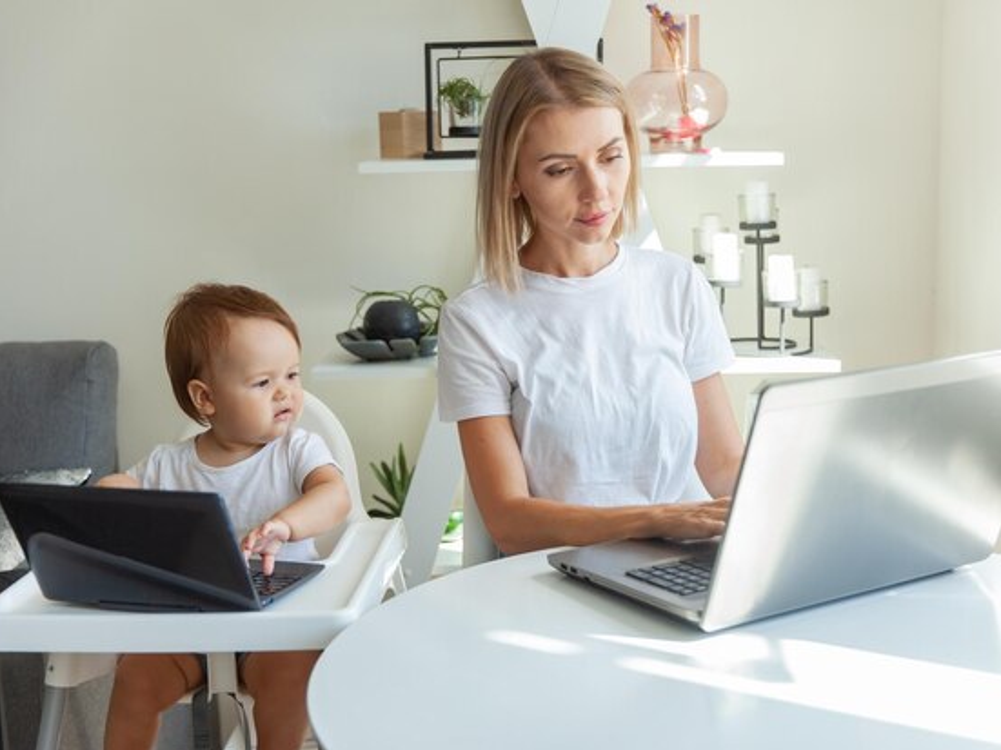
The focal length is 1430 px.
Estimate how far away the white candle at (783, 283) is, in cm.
281.2
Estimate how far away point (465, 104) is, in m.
2.91
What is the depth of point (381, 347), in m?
2.83
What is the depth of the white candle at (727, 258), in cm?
283.0
